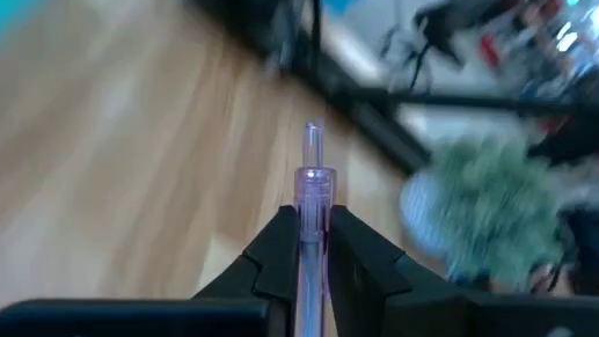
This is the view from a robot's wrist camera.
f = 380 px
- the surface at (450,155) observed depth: 37.3 cm
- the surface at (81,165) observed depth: 19.7 cm
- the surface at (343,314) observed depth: 8.7 cm
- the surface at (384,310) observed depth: 6.5 cm
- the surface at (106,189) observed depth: 20.1 cm
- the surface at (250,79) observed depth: 33.0 cm
